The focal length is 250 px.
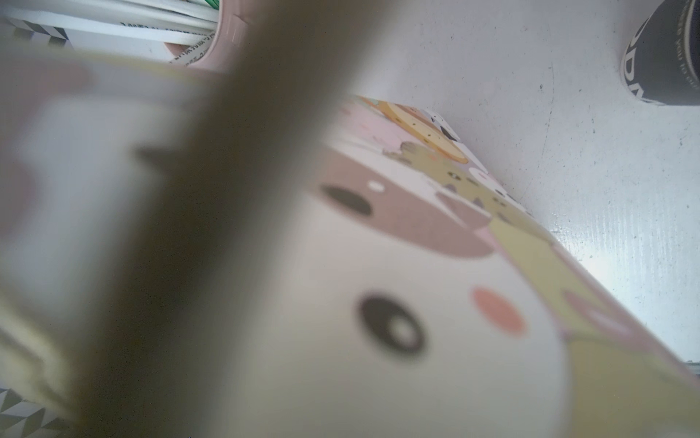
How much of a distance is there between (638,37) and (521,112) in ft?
0.249

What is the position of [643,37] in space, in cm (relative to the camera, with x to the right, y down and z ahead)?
(17.5, -11.7, 15.8)

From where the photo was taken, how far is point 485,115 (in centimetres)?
23.2

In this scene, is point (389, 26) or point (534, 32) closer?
point (534, 32)

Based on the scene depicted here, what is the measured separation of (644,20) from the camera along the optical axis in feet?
0.578

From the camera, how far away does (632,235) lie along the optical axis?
0.708ft

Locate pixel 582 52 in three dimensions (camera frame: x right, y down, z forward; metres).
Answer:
(0.166, -0.132, 0.194)

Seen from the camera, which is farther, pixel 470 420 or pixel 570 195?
pixel 570 195

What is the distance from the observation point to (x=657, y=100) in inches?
6.52

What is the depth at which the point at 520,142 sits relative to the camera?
0.228 m

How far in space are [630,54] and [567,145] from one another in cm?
6.5

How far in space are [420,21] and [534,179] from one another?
0.572 feet

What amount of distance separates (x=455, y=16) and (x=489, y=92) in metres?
0.069

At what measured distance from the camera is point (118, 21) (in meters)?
0.199

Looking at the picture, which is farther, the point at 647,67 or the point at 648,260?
the point at 648,260

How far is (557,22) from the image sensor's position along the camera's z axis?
0.195 meters

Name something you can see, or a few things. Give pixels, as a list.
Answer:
- takeout coffee (666, 53)

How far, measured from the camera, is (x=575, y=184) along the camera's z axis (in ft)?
0.725
